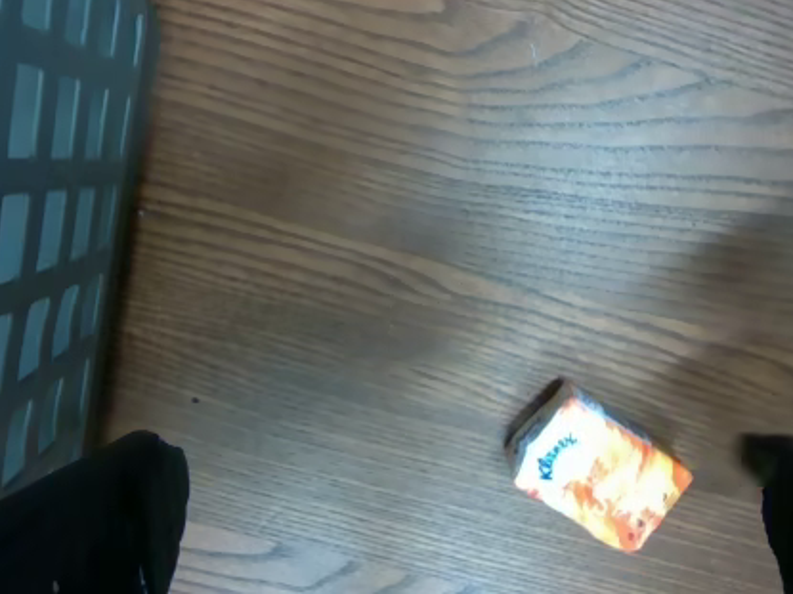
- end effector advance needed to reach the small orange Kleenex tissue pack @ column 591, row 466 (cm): 14.8
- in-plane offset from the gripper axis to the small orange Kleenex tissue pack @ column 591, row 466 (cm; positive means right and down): +5.8, +14.8
